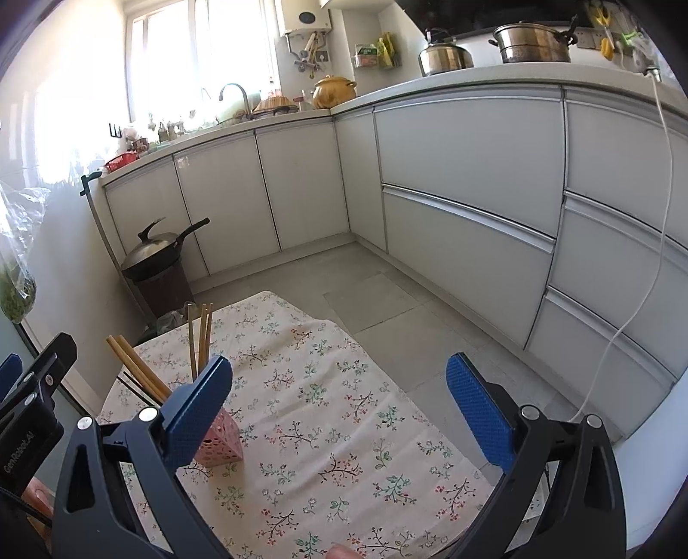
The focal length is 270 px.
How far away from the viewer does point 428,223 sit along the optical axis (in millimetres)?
833

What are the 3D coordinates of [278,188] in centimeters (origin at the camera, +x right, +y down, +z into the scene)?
(-29.8, -47.0, 122.3)

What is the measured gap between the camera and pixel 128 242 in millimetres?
984

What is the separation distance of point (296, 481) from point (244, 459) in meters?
0.09

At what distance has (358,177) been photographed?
1.16 meters

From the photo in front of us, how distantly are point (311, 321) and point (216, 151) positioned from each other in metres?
0.97

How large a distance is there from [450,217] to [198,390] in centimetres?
78.2

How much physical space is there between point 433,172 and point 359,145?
471 millimetres

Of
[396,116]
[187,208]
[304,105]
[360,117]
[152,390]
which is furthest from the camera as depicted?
[304,105]

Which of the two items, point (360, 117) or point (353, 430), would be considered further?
point (360, 117)

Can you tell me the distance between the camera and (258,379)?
0.44m

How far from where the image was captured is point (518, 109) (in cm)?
36.7

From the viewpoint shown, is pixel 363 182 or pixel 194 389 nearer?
pixel 194 389

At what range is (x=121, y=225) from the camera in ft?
3.07

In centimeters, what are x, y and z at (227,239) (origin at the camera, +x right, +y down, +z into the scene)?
(-56.0, -22.6, 122.9)

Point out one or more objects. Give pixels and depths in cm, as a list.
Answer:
- chopsticks (138, 370): 26.7 cm
- cloth (327, 430): 34.1 cm

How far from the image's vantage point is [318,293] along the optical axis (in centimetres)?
115.5

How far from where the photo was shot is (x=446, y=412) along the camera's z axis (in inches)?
22.96
